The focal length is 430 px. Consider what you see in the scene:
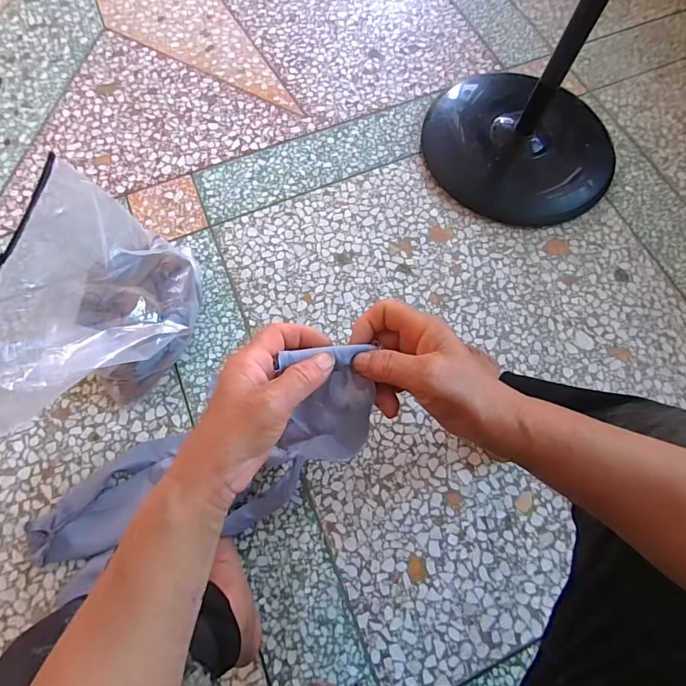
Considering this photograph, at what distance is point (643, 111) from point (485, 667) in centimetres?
117.3

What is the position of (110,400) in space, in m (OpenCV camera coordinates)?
(-0.420, 0.099, 0.775)

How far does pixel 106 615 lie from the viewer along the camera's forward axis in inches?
9.78

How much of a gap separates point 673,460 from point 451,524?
0.512 m

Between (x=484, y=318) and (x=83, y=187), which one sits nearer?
(x=83, y=187)

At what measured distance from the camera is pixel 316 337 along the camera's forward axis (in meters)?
0.326

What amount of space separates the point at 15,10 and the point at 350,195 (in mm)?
1051

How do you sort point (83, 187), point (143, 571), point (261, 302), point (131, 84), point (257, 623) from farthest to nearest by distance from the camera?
point (131, 84) → point (261, 302) → point (257, 623) → point (83, 187) → point (143, 571)

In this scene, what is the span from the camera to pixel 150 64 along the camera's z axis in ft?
3.258

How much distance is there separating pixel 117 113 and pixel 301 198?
1.644 ft

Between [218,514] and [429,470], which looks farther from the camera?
[429,470]

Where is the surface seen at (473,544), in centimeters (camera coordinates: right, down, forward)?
(21.0, 32.0, 73.0)

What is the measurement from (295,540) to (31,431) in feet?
1.646

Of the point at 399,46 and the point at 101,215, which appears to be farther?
the point at 399,46

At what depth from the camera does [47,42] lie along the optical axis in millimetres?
997

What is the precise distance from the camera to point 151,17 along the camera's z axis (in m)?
1.038

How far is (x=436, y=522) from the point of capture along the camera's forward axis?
73.7 cm

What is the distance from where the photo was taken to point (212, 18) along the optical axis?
1.039 m

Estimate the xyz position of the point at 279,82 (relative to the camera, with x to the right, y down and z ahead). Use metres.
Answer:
(-0.155, -0.642, 0.984)

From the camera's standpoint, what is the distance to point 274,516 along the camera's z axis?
2.403 feet

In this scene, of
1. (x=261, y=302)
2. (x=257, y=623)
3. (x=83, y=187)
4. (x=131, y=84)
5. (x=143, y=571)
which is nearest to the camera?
(x=143, y=571)

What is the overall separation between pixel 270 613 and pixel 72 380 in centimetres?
45.8

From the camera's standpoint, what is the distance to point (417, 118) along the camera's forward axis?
37.94 inches
